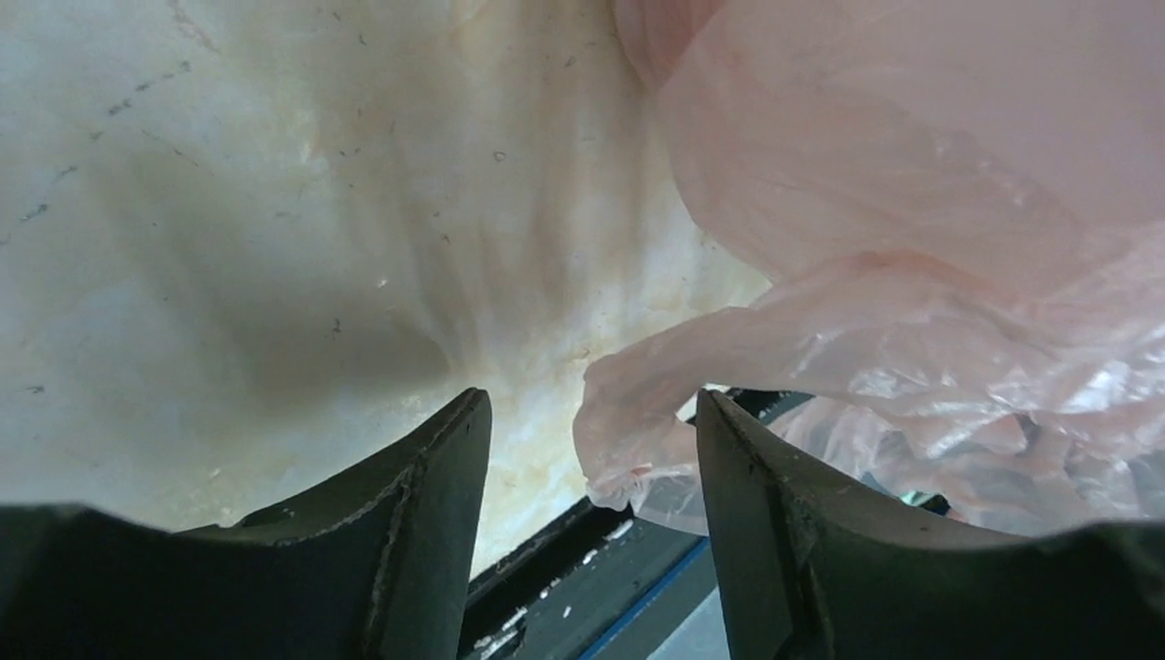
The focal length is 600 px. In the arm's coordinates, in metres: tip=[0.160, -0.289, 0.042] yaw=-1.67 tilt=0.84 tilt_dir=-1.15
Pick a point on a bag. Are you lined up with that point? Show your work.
Bag: pixel (915, 143)
Spot straight below the gripper: (513, 359)
Error right in the picture ≈ 0.041 m
Error up in the picture ≈ 0.065 m
Picture right, in the arm's axes = (cos(yaw), sin(yaw)) = (cos(-1.67), sin(-1.67)) = (-0.099, -0.995)
Picture up, in the arm's axes = (-sin(yaw), cos(yaw)) = (0.995, -0.099)
Move = error right × picture right + error up × picture up = 0.041 × (-0.099, -0.995) + 0.065 × (0.995, -0.099) = (0.061, -0.047) m
Target = tip + move = (0.160, -0.289) + (0.061, -0.047) = (0.221, -0.336) m
Length of the move = √(0.061² + (-0.047)²) = 0.077 m
Lined up (within 0.02 m)? 0.077 ≥ 0.02, so no
